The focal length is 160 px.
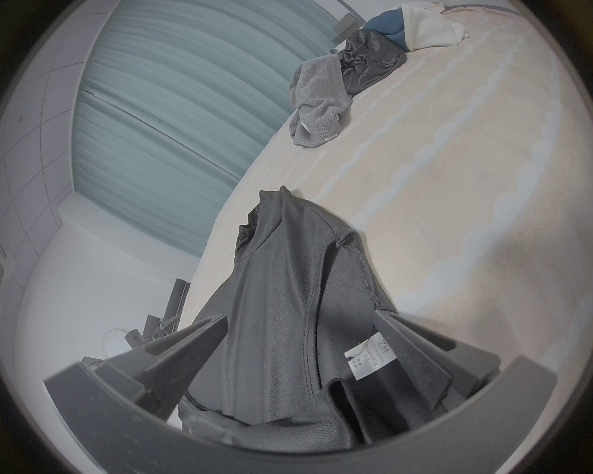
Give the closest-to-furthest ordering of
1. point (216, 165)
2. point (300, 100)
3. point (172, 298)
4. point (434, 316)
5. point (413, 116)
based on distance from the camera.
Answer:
point (434, 316)
point (413, 116)
point (300, 100)
point (216, 165)
point (172, 298)

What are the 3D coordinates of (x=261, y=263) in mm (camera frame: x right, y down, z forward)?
(-51, 39, 233)

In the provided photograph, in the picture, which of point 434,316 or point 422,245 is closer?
point 434,316

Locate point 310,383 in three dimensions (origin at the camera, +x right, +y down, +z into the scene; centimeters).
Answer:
(1.0, 10.4, 8.9)

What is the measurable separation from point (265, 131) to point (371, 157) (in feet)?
4.689

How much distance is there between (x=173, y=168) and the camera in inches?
53.53

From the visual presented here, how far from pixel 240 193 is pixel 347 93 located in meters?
0.643

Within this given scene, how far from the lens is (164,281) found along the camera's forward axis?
1889 mm

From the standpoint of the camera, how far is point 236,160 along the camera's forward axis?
1413 mm

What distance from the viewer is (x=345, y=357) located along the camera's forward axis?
0.086 metres

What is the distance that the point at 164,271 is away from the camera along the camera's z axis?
1.888 m

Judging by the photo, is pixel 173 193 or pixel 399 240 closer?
pixel 399 240

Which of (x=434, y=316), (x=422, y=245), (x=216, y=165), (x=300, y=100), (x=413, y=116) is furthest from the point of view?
(x=216, y=165)

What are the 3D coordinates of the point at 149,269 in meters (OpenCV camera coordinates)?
(-2.092, 0.464, 1.760)

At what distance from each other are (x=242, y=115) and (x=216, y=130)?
27.3 centimetres

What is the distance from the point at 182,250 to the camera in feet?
7.512

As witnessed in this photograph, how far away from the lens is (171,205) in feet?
5.492

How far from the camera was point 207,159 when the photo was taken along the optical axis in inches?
53.44

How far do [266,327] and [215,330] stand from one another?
0.316ft

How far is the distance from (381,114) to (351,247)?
193 mm

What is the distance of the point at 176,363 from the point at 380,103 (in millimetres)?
336

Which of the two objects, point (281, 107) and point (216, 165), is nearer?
point (281, 107)

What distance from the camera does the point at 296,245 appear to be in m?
0.174
